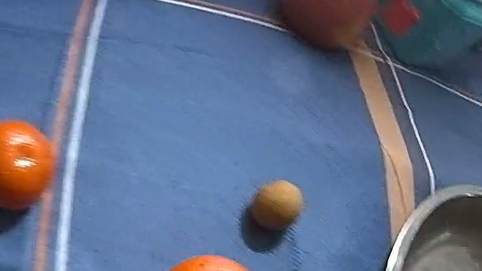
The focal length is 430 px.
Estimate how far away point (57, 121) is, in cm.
21.2
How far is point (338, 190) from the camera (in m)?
0.245
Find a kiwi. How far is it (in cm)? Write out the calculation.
Location: (277, 204)
Endpoints: (259, 228), (292, 184)
Apparent size = √((292 - 259)² + (228 - 184)²) = 55 px
Physical size ≈ 2.8 cm
Depth = focal length × physical size / apparent size = 430 × 2.8 / 55 = 21.9 cm
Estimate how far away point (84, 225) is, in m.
0.195
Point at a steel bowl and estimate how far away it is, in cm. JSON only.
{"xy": [438, 249], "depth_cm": 25.4}
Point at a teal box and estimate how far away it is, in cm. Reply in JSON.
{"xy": [438, 18], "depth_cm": 29.5}
